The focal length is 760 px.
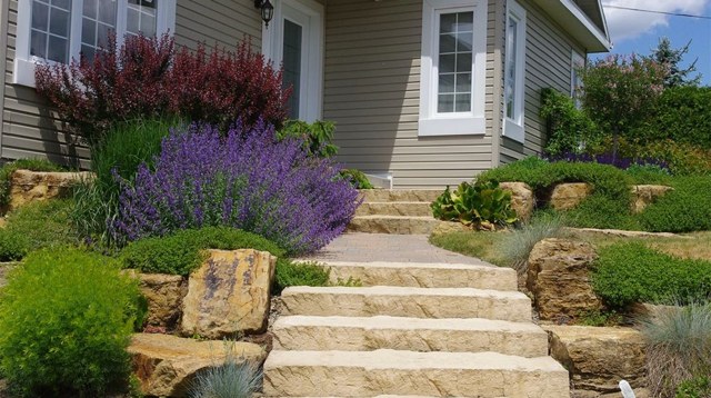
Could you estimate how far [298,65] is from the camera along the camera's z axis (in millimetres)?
11719

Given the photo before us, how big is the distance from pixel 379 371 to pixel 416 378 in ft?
0.65

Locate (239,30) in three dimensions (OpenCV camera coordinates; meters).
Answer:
(-1.56, -2.26, 10.27)

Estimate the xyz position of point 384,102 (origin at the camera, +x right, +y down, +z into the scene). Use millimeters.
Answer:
(439, -1433, 11391)

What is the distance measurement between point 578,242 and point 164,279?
9.28 ft

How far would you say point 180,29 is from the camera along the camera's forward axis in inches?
365

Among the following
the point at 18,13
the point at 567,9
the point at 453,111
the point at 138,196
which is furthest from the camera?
the point at 567,9

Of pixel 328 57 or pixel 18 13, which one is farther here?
pixel 328 57

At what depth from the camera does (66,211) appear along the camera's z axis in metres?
5.98

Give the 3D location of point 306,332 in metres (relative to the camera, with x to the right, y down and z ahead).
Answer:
(-0.29, 0.79, 4.50)

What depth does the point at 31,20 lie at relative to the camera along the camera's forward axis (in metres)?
7.23

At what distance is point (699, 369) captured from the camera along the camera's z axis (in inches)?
169

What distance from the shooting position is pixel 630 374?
438 cm

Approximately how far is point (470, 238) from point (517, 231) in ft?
2.73

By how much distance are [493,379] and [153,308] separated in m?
2.12

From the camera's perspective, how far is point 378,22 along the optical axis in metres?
11.5

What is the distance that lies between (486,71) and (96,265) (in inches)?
294

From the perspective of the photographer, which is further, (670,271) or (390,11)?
(390,11)

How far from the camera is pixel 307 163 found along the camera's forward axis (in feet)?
26.3

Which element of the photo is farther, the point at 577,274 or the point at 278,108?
the point at 278,108

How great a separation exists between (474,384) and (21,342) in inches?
91.1

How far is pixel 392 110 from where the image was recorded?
1130cm

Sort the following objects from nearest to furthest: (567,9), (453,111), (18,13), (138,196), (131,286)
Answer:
(131,286)
(138,196)
(18,13)
(453,111)
(567,9)
